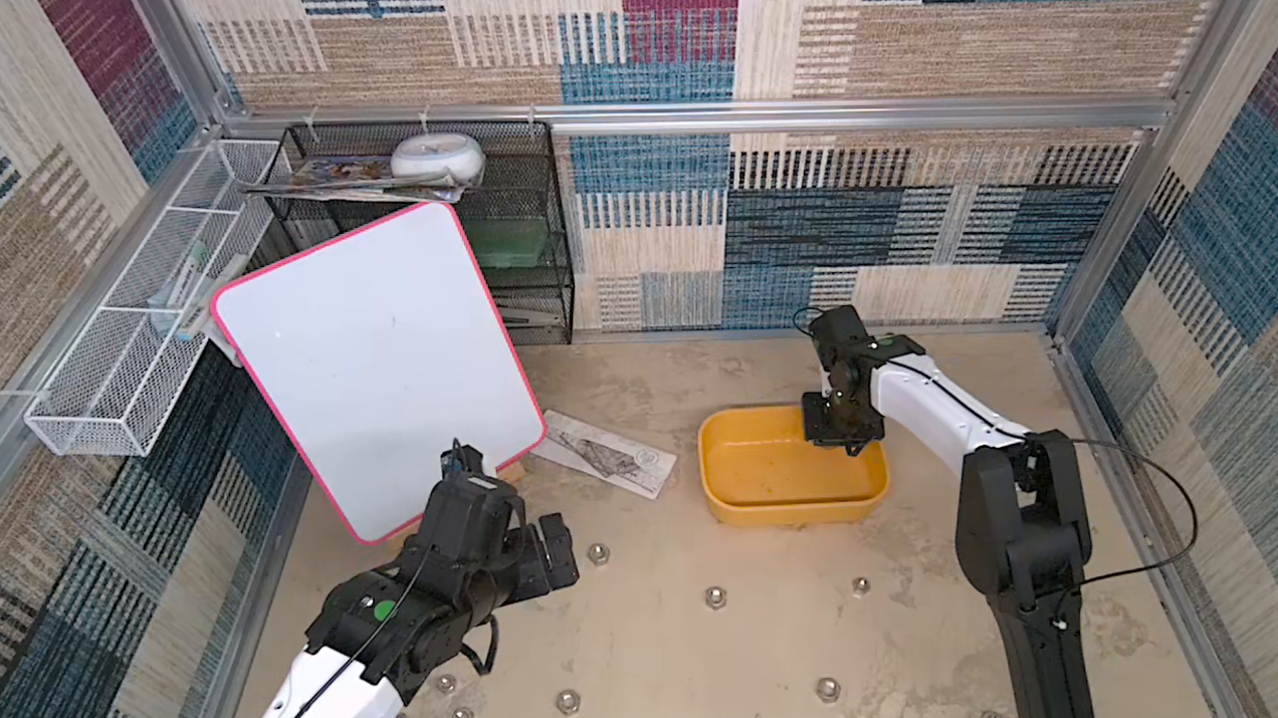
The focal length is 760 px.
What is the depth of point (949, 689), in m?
0.876
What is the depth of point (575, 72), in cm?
92.8
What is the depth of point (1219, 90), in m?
0.916
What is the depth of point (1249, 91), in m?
0.861
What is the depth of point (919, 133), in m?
1.008
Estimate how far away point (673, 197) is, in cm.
108.1
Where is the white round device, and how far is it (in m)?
(447, 157), 0.904 m
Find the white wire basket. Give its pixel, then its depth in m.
(117, 387), 0.716 m
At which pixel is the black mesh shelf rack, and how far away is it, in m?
(499, 179), 1.044 m
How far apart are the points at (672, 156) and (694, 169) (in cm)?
3.8
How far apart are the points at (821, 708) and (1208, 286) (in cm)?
69.9
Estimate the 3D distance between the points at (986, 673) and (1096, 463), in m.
0.383
